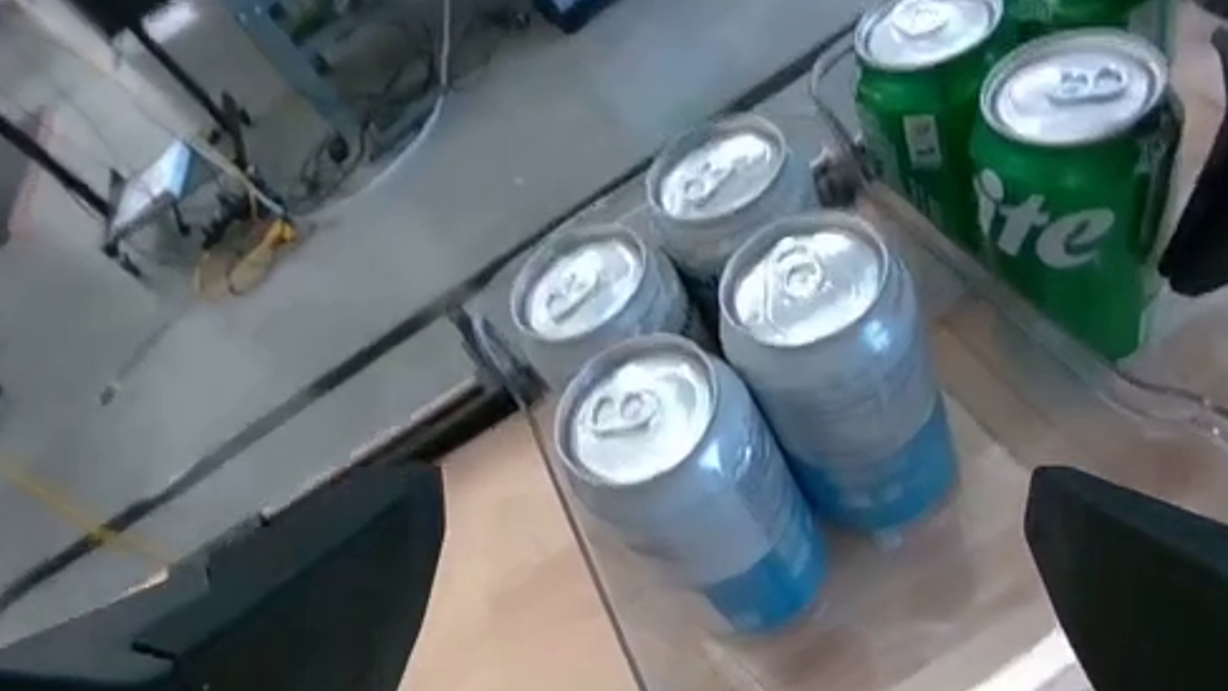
How wide should I open the fingers to get around the silver-topped can at (823,326)? Roughly is fine. Tell me briefly.
Around 60 millimetres, I'd say.
